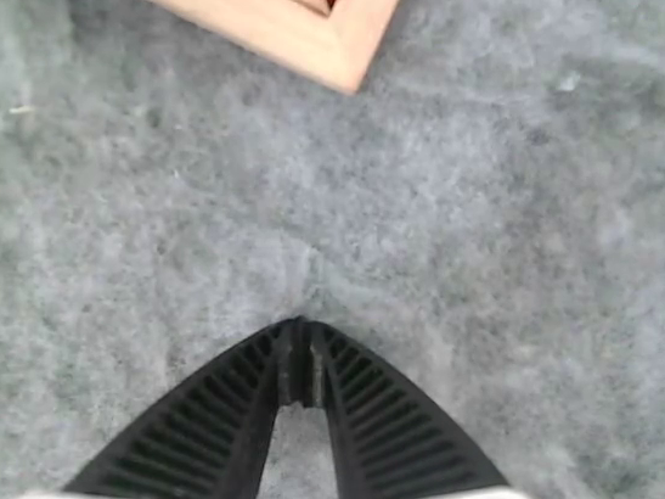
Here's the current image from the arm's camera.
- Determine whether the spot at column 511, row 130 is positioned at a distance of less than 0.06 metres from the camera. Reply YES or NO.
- NO.
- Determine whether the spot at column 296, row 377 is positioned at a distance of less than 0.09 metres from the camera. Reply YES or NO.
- NO.
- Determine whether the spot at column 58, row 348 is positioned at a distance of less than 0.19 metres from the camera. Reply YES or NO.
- YES.
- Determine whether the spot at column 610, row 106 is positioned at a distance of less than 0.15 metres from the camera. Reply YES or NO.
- YES.
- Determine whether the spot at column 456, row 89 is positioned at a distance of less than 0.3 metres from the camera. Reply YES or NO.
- YES.
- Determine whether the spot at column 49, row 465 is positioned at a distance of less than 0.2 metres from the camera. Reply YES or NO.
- YES.
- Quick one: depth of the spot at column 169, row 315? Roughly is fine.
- 0.12 metres.
